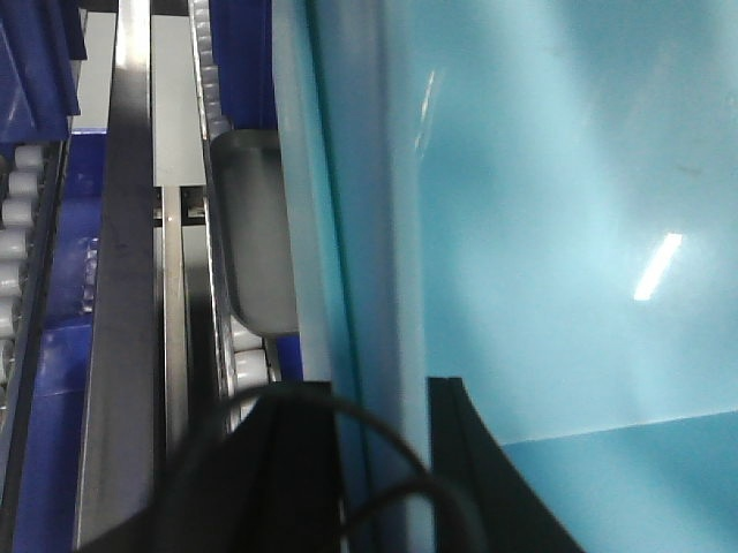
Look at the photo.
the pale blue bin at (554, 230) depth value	8.1 inches
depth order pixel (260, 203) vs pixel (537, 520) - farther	pixel (260, 203)
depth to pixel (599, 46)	8.3 inches
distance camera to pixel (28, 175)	20.0 inches
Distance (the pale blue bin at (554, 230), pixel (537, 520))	5.9 inches
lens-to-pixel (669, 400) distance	8.7 inches
